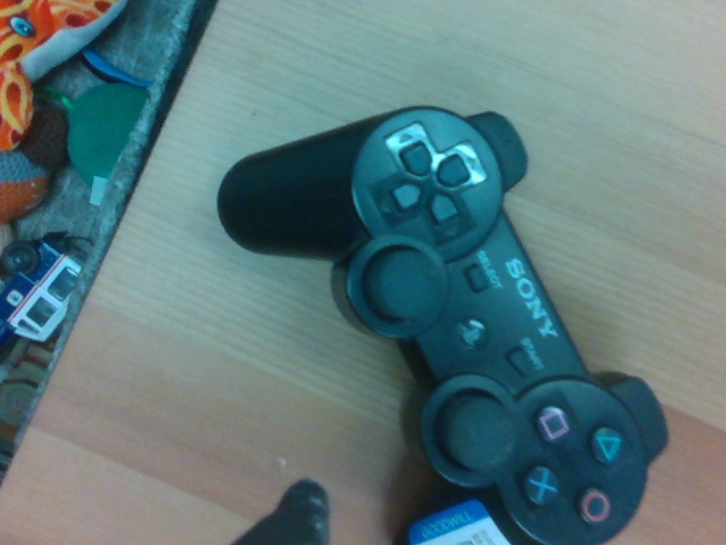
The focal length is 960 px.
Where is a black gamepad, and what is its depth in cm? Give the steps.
Pixel: (391, 196)
Edges: (329, 132), (643, 490)
Apparent size = √((643 - 329)² + (490 - 132)²) = 476 px
Real size ≈ 13.7 cm
Distance = focal length · real size / apparent size = 960 · 13.7 / 476 = 27.6 cm
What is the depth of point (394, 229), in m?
0.275
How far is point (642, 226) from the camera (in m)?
0.325
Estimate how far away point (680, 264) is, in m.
0.324
